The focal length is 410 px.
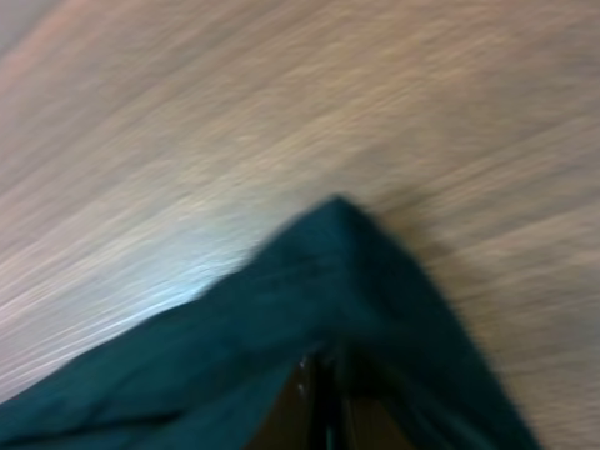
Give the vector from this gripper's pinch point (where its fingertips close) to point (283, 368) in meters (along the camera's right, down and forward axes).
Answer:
(-0.015, 0.023, 0.069)

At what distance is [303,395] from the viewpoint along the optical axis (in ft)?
0.231

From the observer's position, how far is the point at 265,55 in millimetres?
183

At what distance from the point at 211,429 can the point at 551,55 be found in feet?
0.644

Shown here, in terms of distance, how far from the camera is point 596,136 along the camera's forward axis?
0.387 ft

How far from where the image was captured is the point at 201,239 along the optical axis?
19.1cm

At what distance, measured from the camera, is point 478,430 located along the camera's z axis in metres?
0.127

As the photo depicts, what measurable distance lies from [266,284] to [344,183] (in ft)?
0.172

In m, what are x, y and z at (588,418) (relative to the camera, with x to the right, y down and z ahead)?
(0.086, 0.058, 0.113)

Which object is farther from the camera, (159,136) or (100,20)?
(100,20)

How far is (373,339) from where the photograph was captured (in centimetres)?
14.5

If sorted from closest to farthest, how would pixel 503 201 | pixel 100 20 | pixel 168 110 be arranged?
1. pixel 503 201
2. pixel 168 110
3. pixel 100 20

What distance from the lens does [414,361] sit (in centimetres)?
13.9

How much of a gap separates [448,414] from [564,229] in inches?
2.82

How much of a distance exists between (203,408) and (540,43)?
0.195 meters

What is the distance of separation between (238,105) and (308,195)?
2.25 inches

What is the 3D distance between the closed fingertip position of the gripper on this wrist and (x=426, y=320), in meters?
0.056

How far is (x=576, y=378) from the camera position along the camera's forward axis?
0.115m

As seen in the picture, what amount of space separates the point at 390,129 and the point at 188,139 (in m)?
0.101

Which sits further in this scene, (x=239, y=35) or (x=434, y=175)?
(x=239, y=35)

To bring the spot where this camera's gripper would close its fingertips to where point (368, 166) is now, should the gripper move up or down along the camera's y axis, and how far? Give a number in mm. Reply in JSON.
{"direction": "up", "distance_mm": 57}

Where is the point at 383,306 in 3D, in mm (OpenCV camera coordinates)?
(30, 30, 145)

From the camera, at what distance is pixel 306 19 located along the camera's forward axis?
174 mm

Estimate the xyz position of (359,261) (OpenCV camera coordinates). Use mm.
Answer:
(22, 14, 151)

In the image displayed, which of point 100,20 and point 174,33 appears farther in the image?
point 100,20

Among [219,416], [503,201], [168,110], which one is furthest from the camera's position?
[168,110]

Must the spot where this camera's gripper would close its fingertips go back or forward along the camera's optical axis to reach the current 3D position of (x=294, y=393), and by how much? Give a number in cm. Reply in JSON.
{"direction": "back", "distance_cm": 2.3}
